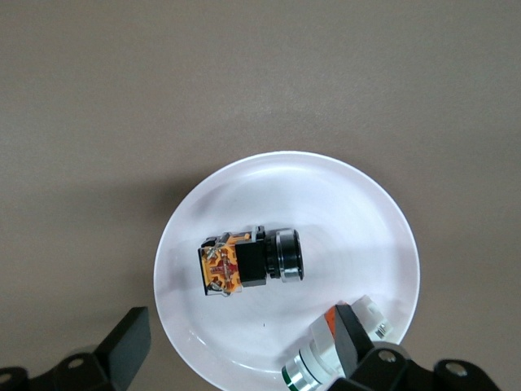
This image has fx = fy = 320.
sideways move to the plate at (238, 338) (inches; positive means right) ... -0.3
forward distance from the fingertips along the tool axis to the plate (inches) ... 2.7
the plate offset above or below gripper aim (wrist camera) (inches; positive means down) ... 2.2
